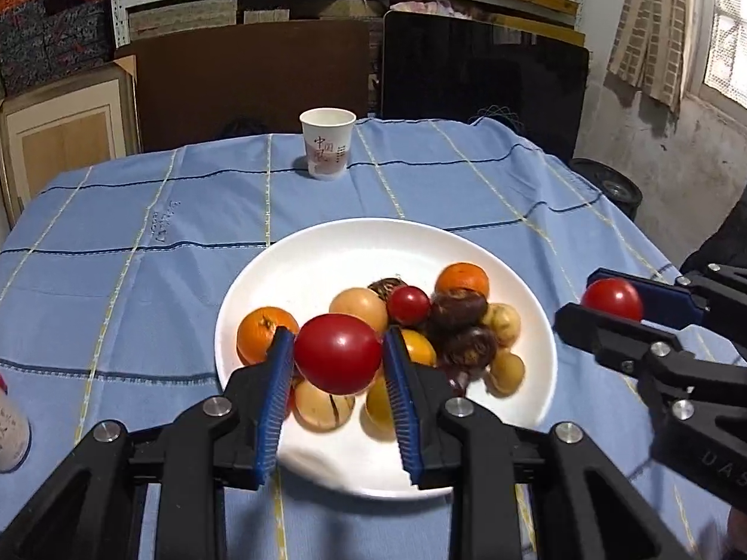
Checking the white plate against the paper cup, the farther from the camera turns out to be the paper cup.
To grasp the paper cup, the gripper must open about 6 cm.
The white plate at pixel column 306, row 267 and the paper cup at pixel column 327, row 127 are 20 cm apart.
